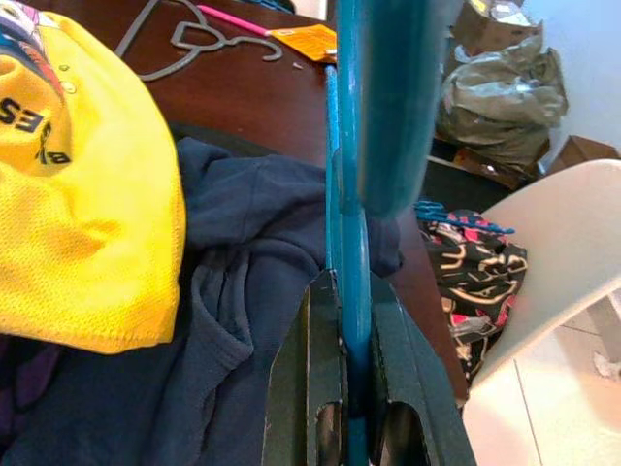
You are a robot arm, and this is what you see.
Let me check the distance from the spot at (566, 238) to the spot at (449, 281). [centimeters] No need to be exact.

The spot at (566, 238) and the spot at (449, 281) sit about 16 centimeters from each other.

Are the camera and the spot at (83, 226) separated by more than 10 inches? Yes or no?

No.

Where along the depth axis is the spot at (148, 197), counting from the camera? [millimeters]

Seen from the camera, the spot at (148, 197) lies at a depth of 220 millimeters.

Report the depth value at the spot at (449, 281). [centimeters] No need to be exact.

Measured from the camera, the spot at (449, 281) is 53 centimeters away.

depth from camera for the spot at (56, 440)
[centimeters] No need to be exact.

Along the camera's viewing axis, the spot at (56, 440) is 18 centimeters out.

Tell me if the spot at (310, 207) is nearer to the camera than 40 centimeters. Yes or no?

Yes.

